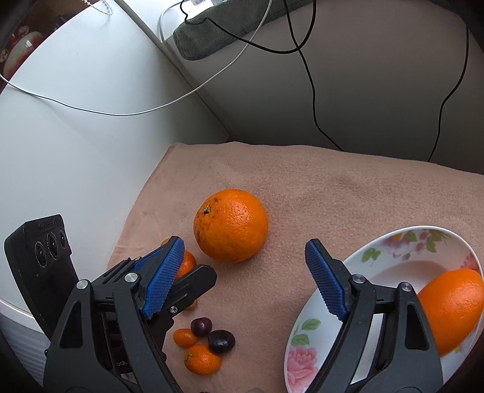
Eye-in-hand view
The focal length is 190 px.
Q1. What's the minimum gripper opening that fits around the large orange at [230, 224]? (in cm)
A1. 6.8

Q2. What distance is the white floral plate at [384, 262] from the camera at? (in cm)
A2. 10.1

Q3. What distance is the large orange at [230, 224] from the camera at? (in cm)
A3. 15.1

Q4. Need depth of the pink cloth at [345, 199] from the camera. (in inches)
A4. 6.3

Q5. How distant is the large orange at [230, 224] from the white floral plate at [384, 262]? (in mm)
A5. 127

